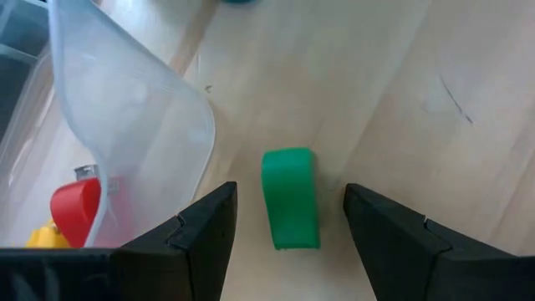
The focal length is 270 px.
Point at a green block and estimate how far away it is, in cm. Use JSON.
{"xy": [290, 198], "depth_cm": 8.9}
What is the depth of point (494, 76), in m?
0.091
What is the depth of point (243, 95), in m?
0.113
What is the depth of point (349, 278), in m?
0.099
